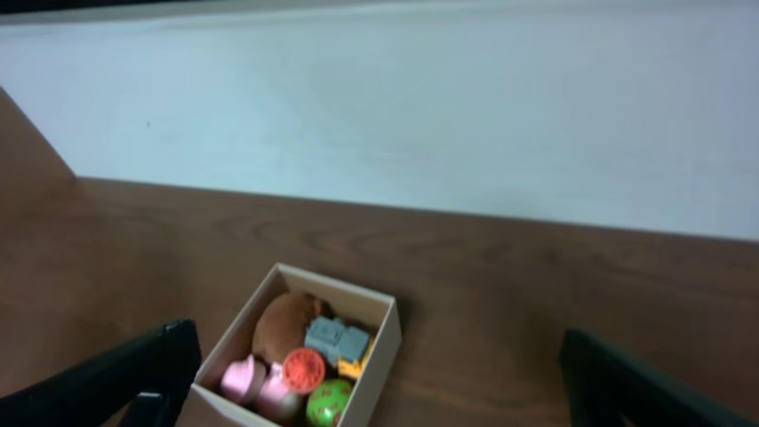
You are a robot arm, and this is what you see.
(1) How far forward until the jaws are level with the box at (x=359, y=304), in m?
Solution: 0.359 metres.
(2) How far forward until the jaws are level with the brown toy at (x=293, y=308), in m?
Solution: 0.344 metres.
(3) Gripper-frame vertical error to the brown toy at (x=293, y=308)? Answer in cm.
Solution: Down by 26.3 centimetres.
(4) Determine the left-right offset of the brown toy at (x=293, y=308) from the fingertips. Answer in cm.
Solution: Left by 11.4 centimetres.
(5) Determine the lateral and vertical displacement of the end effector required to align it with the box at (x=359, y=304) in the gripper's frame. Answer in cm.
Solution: Left by 2.5 centimetres, down by 26.5 centimetres.
